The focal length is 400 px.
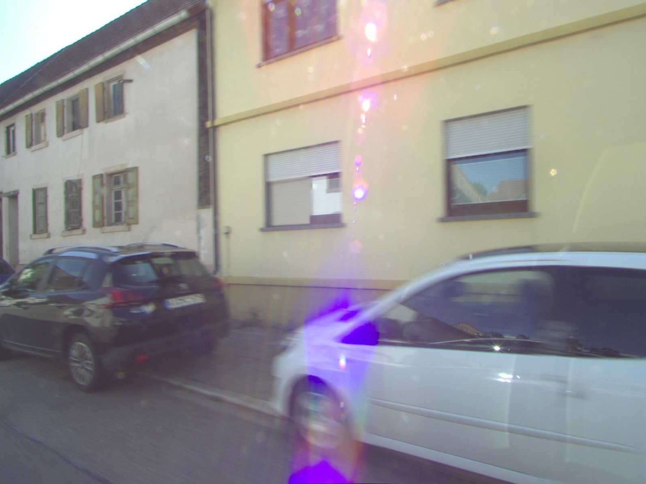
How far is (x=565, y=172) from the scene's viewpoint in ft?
15.8

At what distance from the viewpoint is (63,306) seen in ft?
15.1

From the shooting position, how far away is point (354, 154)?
6.57 m

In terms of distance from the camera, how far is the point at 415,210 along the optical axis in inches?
235

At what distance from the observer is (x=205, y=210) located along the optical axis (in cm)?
883

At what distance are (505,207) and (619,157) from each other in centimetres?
139

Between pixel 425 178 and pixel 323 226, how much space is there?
1938 mm

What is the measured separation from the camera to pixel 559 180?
4856 mm

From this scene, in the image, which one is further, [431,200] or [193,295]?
[431,200]

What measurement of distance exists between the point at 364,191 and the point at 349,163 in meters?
0.52

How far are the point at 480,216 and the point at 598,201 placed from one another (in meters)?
1.39

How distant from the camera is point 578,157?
4721 millimetres

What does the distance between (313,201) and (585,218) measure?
4298 millimetres

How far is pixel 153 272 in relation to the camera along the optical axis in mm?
6185

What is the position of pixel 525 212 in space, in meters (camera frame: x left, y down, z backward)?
(-2.73, -0.39, -5.18)

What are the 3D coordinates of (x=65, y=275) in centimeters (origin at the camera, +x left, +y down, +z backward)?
(314, 40, -505)

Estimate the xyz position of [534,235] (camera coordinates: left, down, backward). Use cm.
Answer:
(-277, -8, -502)

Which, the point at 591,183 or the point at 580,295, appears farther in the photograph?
the point at 591,183

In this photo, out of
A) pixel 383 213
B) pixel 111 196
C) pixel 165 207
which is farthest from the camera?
pixel 111 196

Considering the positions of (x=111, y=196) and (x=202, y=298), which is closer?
(x=202, y=298)

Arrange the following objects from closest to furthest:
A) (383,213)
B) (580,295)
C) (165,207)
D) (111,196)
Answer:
(580,295) < (383,213) < (165,207) < (111,196)

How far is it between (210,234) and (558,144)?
6.74 metres

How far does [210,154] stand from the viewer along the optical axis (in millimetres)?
9218
